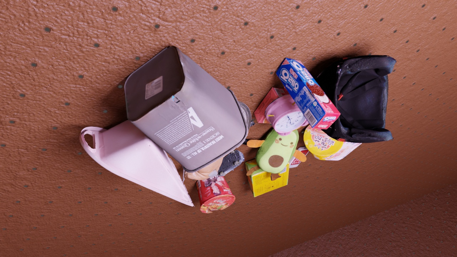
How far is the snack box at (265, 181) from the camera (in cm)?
131.8
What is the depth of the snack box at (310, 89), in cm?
82.9
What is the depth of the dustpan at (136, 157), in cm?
81.7
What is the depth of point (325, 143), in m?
1.140
